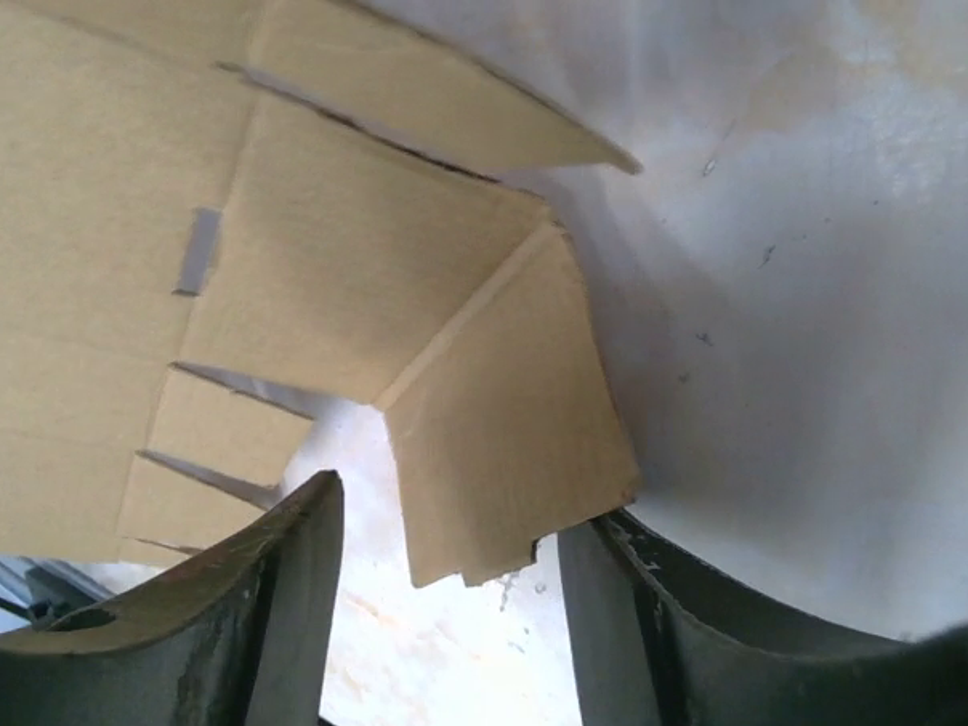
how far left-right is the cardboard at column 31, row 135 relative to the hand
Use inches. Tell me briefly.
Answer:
Best guess: 3.1 inches to the left.
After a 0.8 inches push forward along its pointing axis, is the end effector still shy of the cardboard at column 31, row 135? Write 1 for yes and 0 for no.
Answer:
1
